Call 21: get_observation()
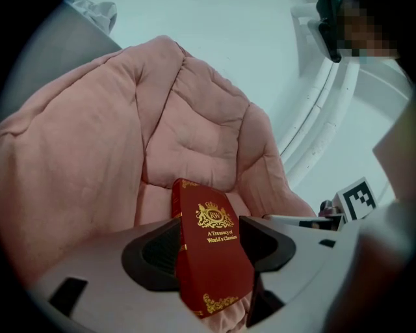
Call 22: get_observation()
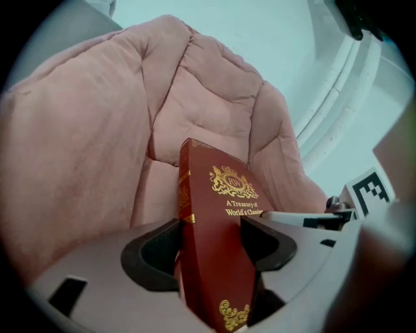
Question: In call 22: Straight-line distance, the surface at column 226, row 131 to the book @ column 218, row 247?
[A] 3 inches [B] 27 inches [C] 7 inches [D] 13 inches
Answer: [D]

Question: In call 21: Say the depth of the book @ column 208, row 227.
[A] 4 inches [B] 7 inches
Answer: [B]

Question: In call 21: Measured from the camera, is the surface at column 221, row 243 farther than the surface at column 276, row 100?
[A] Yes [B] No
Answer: [B]

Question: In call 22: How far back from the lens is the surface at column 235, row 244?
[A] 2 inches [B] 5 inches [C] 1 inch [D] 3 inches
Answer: [D]

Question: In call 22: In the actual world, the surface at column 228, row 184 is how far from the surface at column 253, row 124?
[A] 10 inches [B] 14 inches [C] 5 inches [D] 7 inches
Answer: [B]

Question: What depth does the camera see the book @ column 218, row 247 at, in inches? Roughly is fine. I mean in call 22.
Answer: 3 inches.

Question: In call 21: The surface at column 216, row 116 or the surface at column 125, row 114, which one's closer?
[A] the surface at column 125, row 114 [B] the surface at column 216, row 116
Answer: [A]

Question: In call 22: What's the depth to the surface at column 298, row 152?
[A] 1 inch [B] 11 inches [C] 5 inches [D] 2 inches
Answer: [B]

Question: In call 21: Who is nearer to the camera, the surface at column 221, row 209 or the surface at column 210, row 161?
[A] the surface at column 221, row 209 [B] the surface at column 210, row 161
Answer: [A]

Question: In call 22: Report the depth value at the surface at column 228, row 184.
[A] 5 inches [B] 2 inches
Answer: [A]

